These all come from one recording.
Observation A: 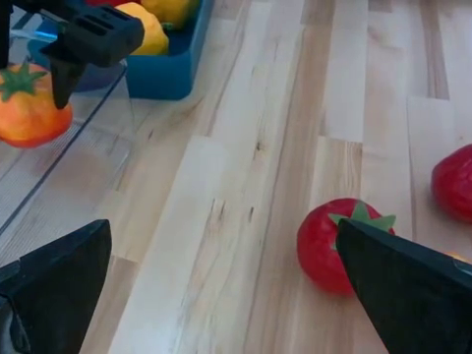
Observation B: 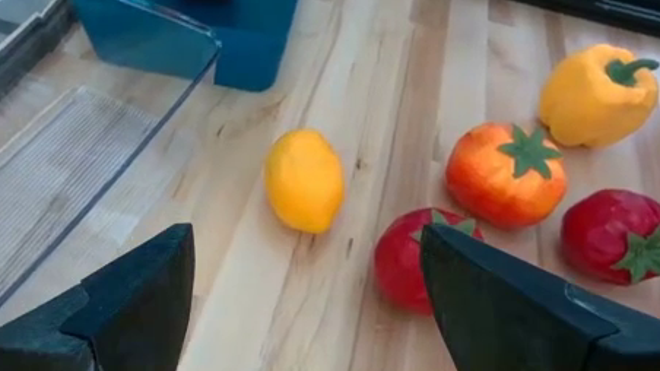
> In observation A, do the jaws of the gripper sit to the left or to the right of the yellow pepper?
right
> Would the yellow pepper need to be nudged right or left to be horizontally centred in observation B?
left
